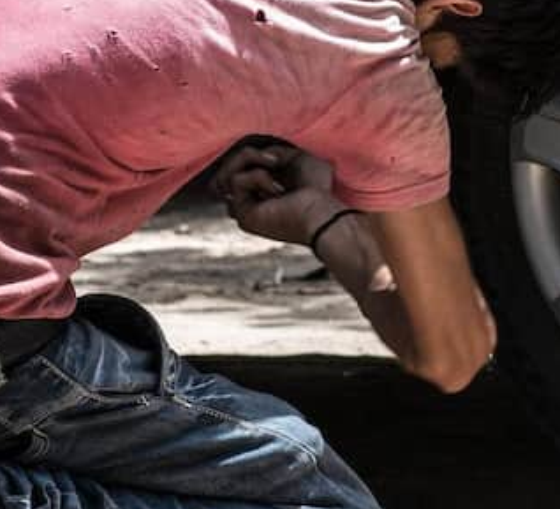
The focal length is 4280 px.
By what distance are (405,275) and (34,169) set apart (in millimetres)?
549

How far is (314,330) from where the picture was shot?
32.4 ft

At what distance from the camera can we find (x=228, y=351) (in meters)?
9.23

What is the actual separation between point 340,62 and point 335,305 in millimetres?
6230

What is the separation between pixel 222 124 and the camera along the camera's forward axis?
14.5ft

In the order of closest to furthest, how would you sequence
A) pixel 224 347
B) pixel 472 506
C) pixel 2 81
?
pixel 2 81 → pixel 472 506 → pixel 224 347

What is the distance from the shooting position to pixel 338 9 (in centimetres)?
439

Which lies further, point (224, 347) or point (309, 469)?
point (224, 347)

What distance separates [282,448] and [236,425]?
0.25ft

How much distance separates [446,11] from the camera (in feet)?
15.6

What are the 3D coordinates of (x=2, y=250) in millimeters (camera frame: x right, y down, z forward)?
(-281, -4, 4344)

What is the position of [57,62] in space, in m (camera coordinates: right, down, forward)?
(-0.22, -0.19, 4.24)

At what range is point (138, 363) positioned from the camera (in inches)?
185

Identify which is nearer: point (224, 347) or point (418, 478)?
point (418, 478)

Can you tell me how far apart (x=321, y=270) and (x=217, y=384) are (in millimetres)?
6684

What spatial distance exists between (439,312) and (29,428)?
498mm

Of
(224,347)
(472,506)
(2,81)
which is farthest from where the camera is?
(224,347)

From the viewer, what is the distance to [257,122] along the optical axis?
4.44 m

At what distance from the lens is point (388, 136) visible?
176 inches

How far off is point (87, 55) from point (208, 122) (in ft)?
0.66

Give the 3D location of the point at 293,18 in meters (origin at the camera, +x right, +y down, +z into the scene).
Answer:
(0.01, -0.24, 4.34)

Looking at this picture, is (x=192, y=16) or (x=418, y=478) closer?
(x=192, y=16)

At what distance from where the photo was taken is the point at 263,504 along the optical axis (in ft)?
16.0
